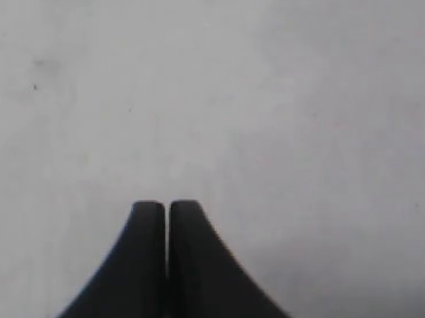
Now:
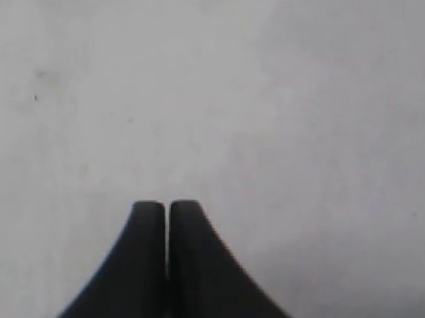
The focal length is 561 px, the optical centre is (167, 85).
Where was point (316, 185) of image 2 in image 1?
[316, 178]
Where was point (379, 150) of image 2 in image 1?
[381, 143]
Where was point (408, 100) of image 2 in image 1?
[410, 92]
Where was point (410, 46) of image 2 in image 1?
[414, 37]
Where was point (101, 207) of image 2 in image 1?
[99, 199]
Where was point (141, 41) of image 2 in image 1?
[141, 31]
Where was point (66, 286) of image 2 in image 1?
[63, 278]
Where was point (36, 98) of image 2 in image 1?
[34, 88]
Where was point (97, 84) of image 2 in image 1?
[95, 74]
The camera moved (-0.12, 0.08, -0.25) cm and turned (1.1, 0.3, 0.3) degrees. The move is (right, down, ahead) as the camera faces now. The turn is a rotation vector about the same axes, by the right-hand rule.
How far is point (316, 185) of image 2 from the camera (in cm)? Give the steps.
Match in image 1: (316, 178)
Lens distortion: small
With the camera's turn undone = (316, 178) rotated by (-1.1, -0.3, -0.3) degrees = (314, 188)
Disparity in y = 188 − 185 = 3 px, too small to triangulate
Estimated depth ≈ 18.2 cm
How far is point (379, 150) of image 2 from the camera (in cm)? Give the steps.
Match in image 1: (381, 143)
Lens distortion: small
With the camera's turn undone = (381, 143) rotated by (-1.1, -0.3, -0.3) degrees = (378, 153)
Disparity in y = 153 − 150 = 3 px, too small to triangulate
Estimated depth ≈ 18.5 cm
